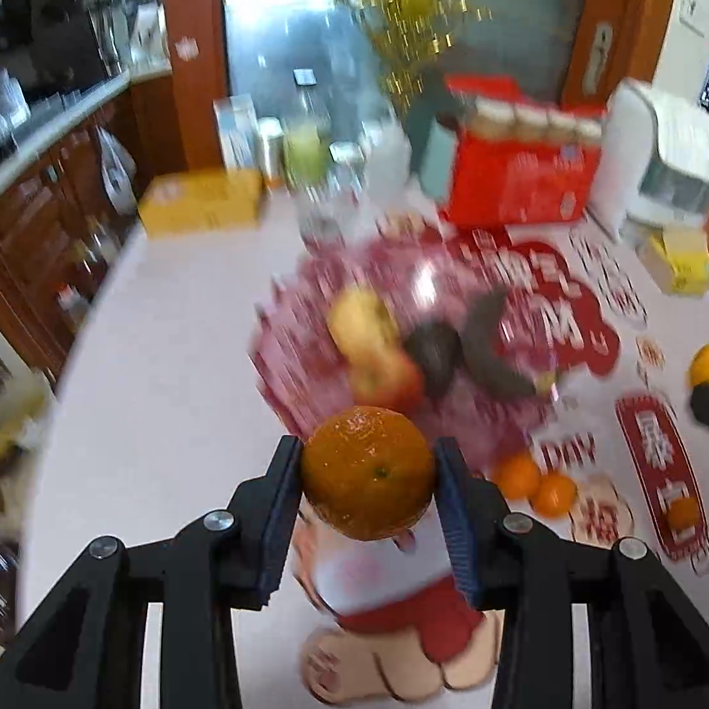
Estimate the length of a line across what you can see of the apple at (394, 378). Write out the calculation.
True span ≈ 6.4 cm
Opposite edges: (350, 370), (424, 384)
Span in the image = √((424 − 350)² + (384 − 370)²) = 75 px
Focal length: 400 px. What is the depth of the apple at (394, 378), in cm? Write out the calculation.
Depth = focal length × true span / span in the image = 400 × 6.4 / 75 = 34.1 cm
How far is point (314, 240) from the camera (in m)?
0.53
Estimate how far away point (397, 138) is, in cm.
52.3
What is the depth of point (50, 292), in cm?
107.5
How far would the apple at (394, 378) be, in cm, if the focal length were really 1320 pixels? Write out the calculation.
Depth = focal length × true span / span in the image = 1320 × 6.4 / 75 = 112.6 cm
